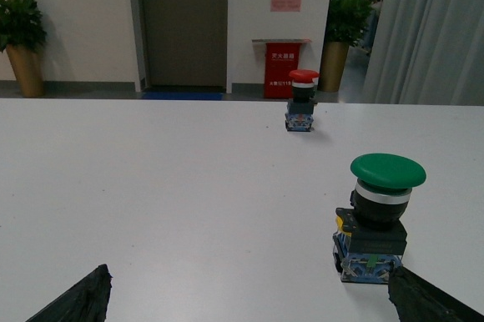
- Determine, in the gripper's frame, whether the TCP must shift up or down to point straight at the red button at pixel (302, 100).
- Move down.
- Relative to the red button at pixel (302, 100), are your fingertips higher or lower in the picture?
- The fingertips are lower in the picture.
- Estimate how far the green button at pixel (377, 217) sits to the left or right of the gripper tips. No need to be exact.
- Roughly 77 mm right.
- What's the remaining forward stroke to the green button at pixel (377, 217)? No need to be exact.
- About 72 mm.
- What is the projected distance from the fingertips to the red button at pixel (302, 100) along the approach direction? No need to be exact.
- About 366 mm along the axis.
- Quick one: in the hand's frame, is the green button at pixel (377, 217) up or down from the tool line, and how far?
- Shift 26 mm down.
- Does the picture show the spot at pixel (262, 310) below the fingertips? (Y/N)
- Y.
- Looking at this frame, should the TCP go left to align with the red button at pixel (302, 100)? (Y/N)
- N.
